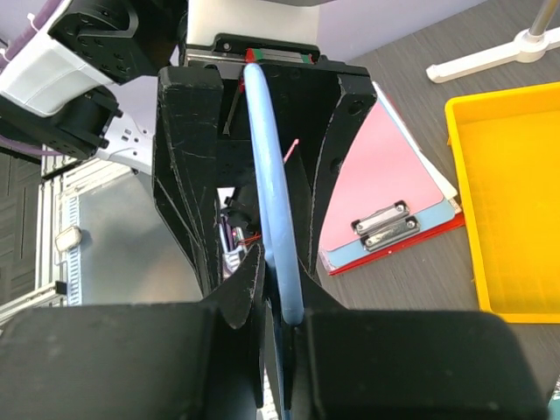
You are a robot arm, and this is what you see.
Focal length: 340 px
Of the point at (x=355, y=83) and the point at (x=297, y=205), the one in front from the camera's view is the point at (x=355, y=83).
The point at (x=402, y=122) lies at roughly 25.7 in from the camera.
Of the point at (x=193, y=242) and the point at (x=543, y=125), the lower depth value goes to the point at (x=193, y=242).
